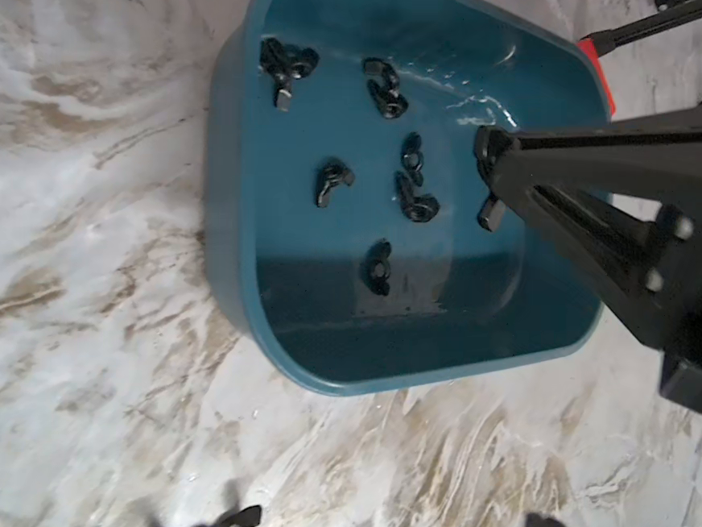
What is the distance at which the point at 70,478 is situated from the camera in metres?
0.216

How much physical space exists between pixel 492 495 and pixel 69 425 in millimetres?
265

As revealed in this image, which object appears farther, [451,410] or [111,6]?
[451,410]

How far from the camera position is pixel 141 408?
0.754 ft

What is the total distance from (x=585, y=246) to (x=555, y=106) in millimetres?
175

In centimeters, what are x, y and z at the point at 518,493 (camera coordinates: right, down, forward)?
(11.8, 15.0, 38.0)

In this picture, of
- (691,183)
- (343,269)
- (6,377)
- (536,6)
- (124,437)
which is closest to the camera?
(691,183)

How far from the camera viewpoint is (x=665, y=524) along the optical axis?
20.40 inches

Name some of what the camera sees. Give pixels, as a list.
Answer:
- red block (603, 79)

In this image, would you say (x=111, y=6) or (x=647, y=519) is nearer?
(x=111, y=6)

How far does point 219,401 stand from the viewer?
249 mm

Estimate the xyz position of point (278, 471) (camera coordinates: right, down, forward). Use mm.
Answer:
(-34, 94, 268)

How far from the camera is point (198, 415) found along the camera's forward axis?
0.243 meters

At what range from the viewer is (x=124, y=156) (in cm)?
22.1

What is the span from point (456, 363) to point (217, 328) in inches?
4.31

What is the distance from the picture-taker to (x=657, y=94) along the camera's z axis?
0.486m

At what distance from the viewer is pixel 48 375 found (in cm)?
20.9

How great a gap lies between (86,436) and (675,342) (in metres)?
0.213
